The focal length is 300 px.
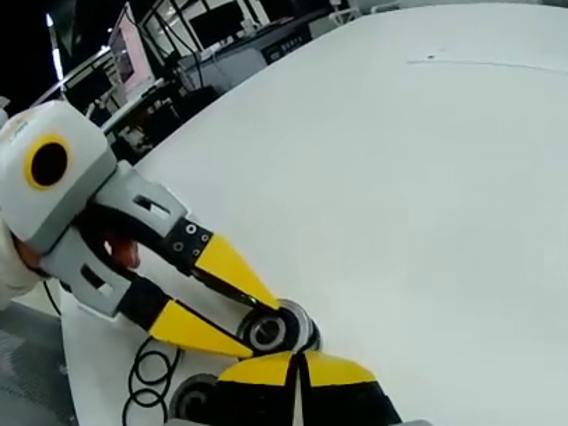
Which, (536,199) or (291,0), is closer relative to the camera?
(536,199)

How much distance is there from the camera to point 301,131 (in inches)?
13.01

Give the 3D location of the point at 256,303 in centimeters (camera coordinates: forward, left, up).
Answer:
(14.3, 1.4, -4.5)

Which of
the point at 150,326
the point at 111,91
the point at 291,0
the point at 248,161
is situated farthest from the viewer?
the point at 111,91

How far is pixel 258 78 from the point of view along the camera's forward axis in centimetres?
66.3

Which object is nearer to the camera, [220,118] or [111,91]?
[220,118]

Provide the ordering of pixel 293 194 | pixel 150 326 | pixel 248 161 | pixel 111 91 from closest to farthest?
pixel 150 326 → pixel 293 194 → pixel 248 161 → pixel 111 91

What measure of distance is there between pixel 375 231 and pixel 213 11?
2.81 metres

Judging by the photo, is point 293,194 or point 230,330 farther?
point 293,194

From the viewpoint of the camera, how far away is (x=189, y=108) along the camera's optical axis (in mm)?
2646

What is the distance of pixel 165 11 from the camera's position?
401.5cm

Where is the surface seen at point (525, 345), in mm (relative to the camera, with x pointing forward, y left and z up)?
(88, -106, -59)

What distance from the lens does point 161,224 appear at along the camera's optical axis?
0.15 m

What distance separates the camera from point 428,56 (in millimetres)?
358

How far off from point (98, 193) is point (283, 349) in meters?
0.14

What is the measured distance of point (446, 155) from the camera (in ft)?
0.65

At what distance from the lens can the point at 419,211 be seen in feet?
0.57

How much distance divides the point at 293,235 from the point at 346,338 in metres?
0.09

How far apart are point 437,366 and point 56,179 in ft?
0.66

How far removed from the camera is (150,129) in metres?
3.27

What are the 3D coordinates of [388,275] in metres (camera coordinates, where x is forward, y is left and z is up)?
(0.152, -0.057, -0.034)

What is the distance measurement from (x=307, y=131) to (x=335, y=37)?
1.903 feet

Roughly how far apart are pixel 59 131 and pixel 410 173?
8.79 inches
